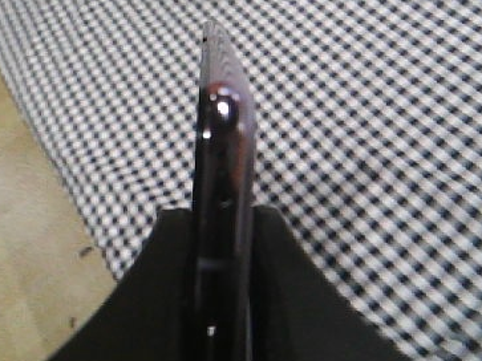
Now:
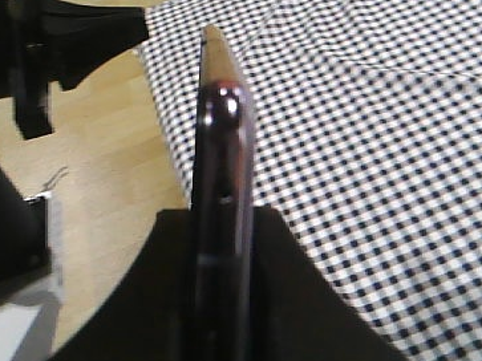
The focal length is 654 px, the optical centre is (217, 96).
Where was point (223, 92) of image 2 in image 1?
moved
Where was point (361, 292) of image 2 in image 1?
hidden
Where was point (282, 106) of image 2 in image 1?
[122, 53]
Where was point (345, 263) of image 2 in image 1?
hidden
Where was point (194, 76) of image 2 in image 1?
[34, 46]
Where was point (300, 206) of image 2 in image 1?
[151, 143]
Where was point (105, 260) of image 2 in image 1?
[24, 246]
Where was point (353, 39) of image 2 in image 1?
out of view
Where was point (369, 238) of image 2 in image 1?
hidden
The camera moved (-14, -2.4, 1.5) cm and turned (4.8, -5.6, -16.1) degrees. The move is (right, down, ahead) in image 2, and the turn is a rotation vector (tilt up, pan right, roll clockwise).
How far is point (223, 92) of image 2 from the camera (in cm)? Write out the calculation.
Match in image 1: it moved, so can't triangulate
Depth by eye ~ 10.7 cm
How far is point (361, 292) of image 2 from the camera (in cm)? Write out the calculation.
Match in image 1: hidden, so can't triangulate
Depth by eye ~ 75.8 cm
